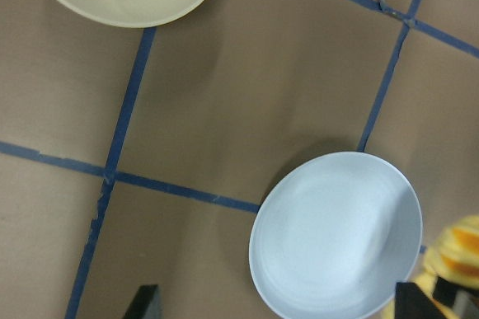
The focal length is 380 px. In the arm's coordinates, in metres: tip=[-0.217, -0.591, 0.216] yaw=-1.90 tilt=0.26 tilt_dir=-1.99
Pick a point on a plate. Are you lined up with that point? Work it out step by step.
Plate: pixel (335, 243)
Spot straight below the gripper: (201, 182)
Gap right in the picture ≈ 0.149 m
Gap up in the picture ≈ -0.082 m
Picture right, in the arm's axes = (cos(yaw), sin(yaw)) = (cos(-1.90), sin(-1.90)) = (-0.323, -0.946)
Picture up, in the arm's axes = (-sin(yaw), cos(yaw)) = (0.946, -0.323)
Move = gap right × picture right + gap up × picture up = 0.149 × (-0.323, -0.946) + (-0.082) × (0.946, -0.323) = (-0.126, -0.114) m
Target = tip + move = (-0.217, -0.591) + (-0.126, -0.114) = (-0.343, -0.705) m
Length of the move = √((-0.126)² + (-0.114)²) = 0.170 m
Lined up (within 0.02 m)? 0.170 ≥ 0.02, so no
